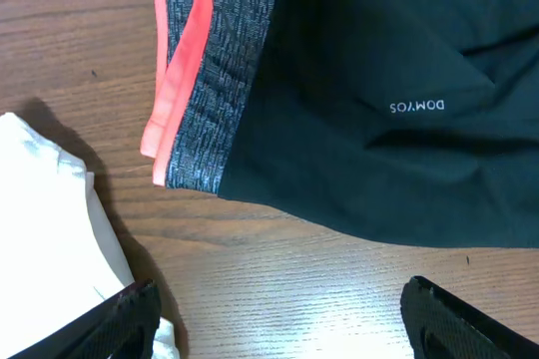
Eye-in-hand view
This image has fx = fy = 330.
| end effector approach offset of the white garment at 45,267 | 3.7 in |
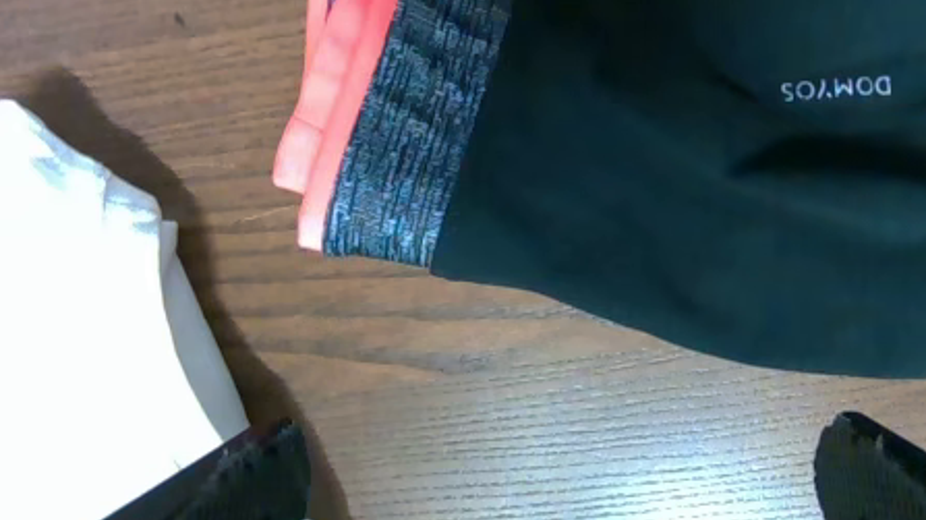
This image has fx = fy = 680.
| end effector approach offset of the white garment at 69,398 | 3.8 in |
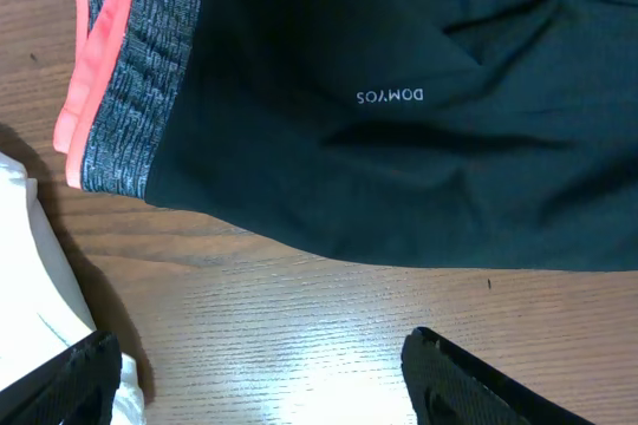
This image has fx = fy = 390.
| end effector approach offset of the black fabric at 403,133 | 6.2 in |
